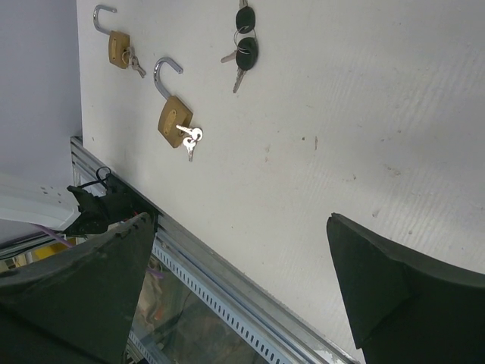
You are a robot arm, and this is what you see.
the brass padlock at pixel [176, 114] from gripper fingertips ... 34.7 cm
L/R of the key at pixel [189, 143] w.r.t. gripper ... left
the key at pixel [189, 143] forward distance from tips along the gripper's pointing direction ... 26.4 cm
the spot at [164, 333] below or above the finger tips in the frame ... below
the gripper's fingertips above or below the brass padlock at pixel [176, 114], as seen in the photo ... below
